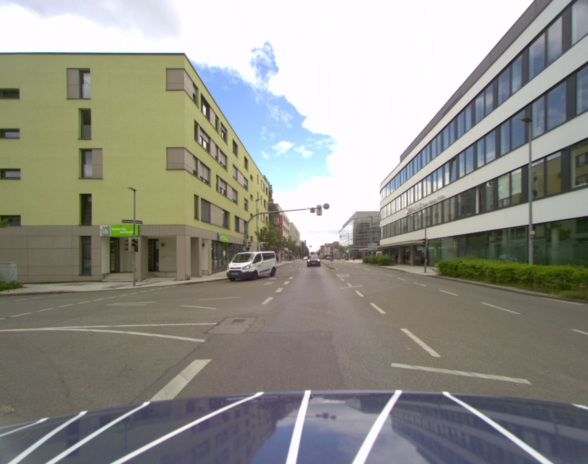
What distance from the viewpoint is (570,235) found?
1329 inches

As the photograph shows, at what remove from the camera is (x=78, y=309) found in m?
9.77

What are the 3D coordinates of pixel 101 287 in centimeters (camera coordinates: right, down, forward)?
(-1178, 347, 1698)

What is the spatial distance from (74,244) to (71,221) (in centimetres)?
165

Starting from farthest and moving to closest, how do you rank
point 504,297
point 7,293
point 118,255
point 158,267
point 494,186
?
point 158,267
point 118,255
point 494,186
point 7,293
point 504,297

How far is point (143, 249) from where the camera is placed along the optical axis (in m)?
20.0

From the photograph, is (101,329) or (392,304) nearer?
(101,329)

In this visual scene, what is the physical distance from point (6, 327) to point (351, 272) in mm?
19555

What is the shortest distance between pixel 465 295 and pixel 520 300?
176 centimetres

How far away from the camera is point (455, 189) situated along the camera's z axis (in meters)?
24.7

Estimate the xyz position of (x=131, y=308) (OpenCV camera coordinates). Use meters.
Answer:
(-5.66, 2.72, 9.60)

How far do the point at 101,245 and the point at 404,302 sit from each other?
68.2 feet

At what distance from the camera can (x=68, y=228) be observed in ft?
65.9

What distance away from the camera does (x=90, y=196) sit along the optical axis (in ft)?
67.2

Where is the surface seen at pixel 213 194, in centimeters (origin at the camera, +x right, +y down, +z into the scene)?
(-719, -330, 2535)

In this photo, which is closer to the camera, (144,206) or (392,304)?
(392,304)

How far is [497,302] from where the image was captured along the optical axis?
844 cm

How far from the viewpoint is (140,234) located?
64.8 ft

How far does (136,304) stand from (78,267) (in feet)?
43.6

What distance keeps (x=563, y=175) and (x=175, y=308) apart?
1963 cm

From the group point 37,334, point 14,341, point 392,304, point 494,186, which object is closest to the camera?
point 14,341

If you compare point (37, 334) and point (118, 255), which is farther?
point (118, 255)

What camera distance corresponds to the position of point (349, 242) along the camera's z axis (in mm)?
76875
